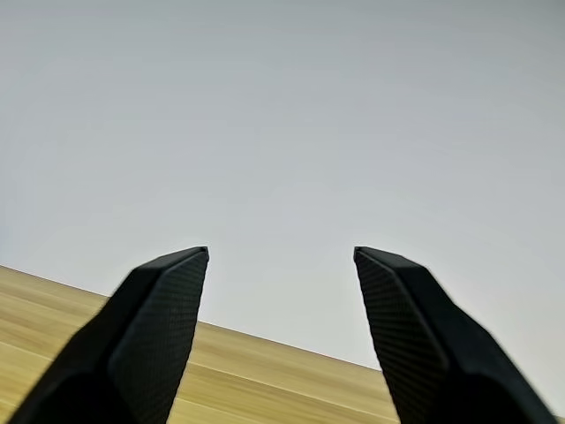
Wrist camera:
From the lens, the point at 269,356 is about 65.9 centimetres away.
In this image, the depth of the point at 541,310 is roughly 59.3 centimetres.
The offset in depth of the point at 244,147 relative to the point at 192,298 is 61.3 centimetres.
The point at 330,107 sits 67.7 centimetres from the camera.
From the viewpoint of this photo, the point at 375,201 is 65.7 centimetres away.
The range from the camera to the point at 258,289 is 70.5 centimetres.
The direct distance between the point at 192,298 and the point at 330,107 works out to 69.0 centimetres.
